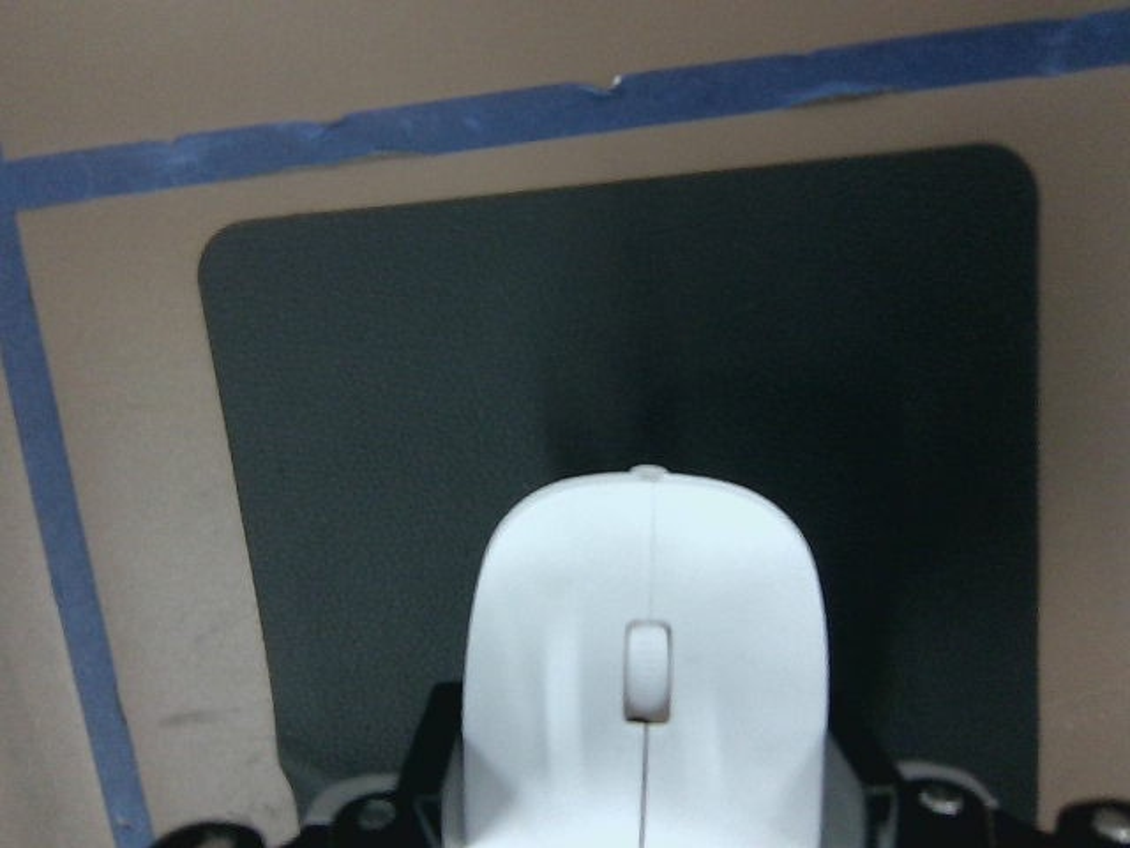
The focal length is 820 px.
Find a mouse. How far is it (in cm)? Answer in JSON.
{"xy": [645, 675], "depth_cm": 13.0}
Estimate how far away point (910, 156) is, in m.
0.148
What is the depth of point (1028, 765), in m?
0.167
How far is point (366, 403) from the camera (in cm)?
16.2
